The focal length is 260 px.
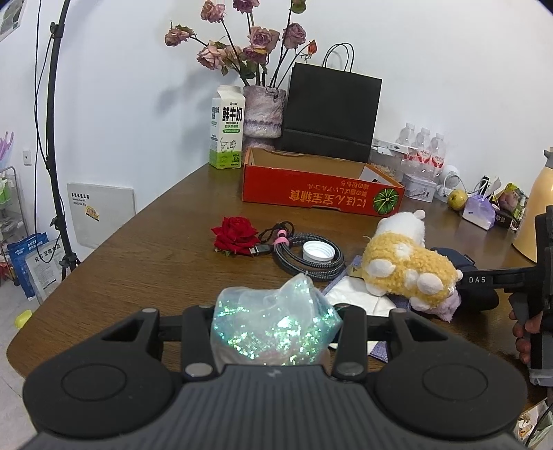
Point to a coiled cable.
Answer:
(304, 263)

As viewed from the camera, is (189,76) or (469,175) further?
(469,175)

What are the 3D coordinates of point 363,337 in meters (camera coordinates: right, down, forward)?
(0.029, 0.035, 0.077)

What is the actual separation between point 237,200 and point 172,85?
58.2cm

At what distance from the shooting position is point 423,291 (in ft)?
0.65

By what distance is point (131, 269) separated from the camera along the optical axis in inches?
10.16

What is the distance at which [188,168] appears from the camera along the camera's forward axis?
86.3cm

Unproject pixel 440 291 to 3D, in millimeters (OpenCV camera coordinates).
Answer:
(148, 54, 191)

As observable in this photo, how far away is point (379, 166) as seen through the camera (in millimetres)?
712

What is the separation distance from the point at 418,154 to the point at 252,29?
24.46 inches

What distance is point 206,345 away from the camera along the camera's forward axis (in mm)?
71

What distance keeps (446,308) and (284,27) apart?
2.777ft

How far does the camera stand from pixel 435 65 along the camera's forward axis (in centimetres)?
62.1

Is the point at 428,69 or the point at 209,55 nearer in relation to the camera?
the point at 209,55

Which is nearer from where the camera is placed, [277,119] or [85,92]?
[277,119]

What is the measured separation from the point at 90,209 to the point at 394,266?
47.40 inches

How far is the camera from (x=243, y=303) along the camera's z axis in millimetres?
107

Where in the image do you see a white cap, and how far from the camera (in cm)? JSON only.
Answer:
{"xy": [316, 250], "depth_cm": 31.9}

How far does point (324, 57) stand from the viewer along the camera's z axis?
2.189ft
